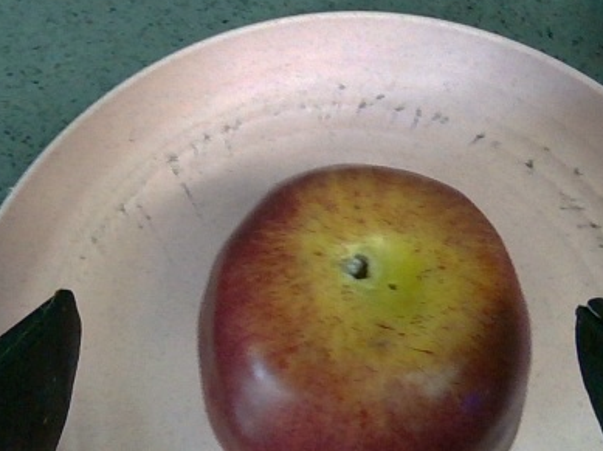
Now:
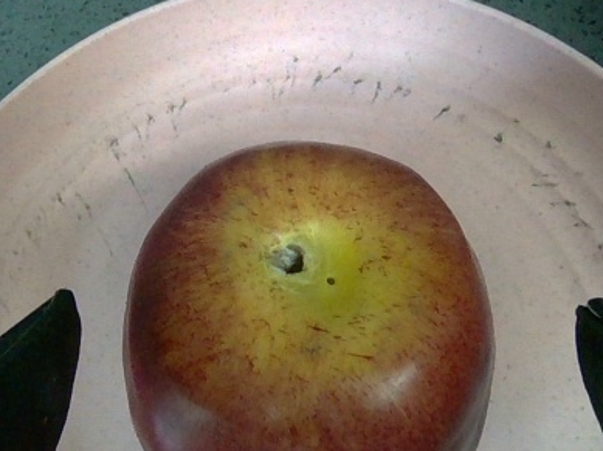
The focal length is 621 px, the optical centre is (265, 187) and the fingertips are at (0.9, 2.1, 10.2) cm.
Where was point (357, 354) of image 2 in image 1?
[419, 348]
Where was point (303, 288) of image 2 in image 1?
[369, 291]
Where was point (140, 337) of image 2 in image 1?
[225, 331]
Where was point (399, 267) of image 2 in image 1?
[453, 276]
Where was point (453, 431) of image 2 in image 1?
[498, 419]
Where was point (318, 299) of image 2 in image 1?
[383, 302]
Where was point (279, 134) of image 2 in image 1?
[326, 154]
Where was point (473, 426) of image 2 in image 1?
[514, 418]
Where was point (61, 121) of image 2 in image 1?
[126, 139]
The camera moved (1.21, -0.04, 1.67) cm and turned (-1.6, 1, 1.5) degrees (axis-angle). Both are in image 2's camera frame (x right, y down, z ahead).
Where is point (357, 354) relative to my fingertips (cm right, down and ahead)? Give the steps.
Same point in image 1: (419, 348)
Lens distortion: small
With the camera's turn undone = (419, 348) rotated by (1.6, -1, -1.5) degrees = (410, 325)
Shift in x = 410 − 357 = 53 px
Pixels from centre = 410 − 265 = 145 px
Depth = (focal length × move right − pixels from centre × move ahead) / shift = (621 × 1.21 − 145 × 1.67) / 53 = (751.41 − 242.15) / 53 = 509.26 / 53 = 9.6 cm
Right of the camera = (x − centre x) × depth / focal length = (357 − 265) × 9.6 / 621 = 1.4 cm
Down from the camera = (y − centre y) × depth / focal length = (354 − 187) × 9.6 / 621 = 2.6 cm
From the fingertips = (right, down, depth) − fingertips = (1.4, 2.6, 9.6) − (0.9, 2.1, 10.2) = (0.5, 0.5, -0.6) cm
Would the fingertips close on that exact spot? yes
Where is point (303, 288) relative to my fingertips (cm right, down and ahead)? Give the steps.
Same point in image 1: (369, 291)
Lens distortion: small
With the camera's turn undone = (369, 291) rotated by (1.6, -1, -1.5) degrees = (360, 270)
Shift in x = 360 − 303 = 57 px
Pixels from centre = 360 − 265 = 95 px
Depth = (focal length × move right − pixels from centre × move ahead) / shift = (621 × 1.21 − 95 × 1.67) / 57 = (751.41 − 158.65) / 57 = 592.76 / 57 = 10.4 cm
Right of the camera = (x − centre x) × depth / focal length = (303 − 265) × 10.4 / 621 = 0.6 cm
Down from the camera = (y − centre y) × depth / focal length = (288 − 187) × 10.4 / 621 = 1.7 cm
From the fingertips = (right, down, depth) − fingertips = (0.6, 1.7, 10.4) − (0.9, 2.1, 10.2) = (-0.3, -0.4, 0.2) cm
Would the fingertips close on that exact spot? yes
